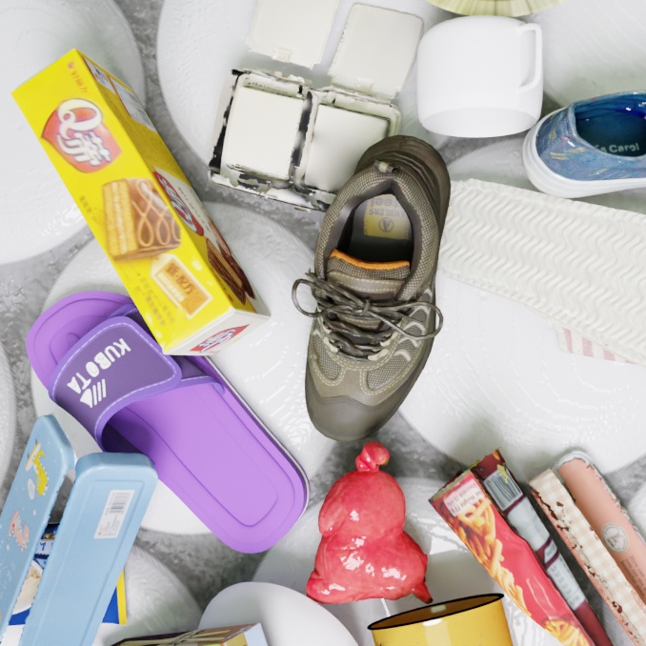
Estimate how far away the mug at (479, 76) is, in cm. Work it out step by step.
Edge pixels: (416, 76), (542, 76)
Real span across the line of sight ≈ 9.3 cm
Apparent span = 542 − 416 = 126 px
Focal length ≈ 870 px
Depth = focal length × real span / apparent span = 870 × 9.3 / 126 = 64.2 cm
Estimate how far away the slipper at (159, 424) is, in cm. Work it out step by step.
Edge pixels: (39, 315), (300, 517)
Real span across the line of sight ≈ 25.3 cm
Apparent span = √((300 − 39)² + (517 − 315)²) = 330 px
Depth = focal length × real span / apparent span = 870 × 25.3 / 330 = 66.7 cm
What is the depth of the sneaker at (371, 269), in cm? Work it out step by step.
Edge pixels: (377, 141), (360, 439)
Real span across the line of sight ≈ 21.0 cm
Apparent span = √((377 − 360)² + (439 − 141)²) = 298 px
Depth = focal length × real span / apparent span = 870 × 21.0 / 298 = 61.3 cm
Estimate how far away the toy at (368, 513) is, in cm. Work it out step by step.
Edge pixels: (369, 442), (368, 599)
Real span across the line of sight ≈ 11.7 cm
Apparent span = √((369 − 368)² + (599 − 442)²) = 157 px
Depth = focal length × real span / apparent span = 870 × 11.7 / 157 = 64.8 cm
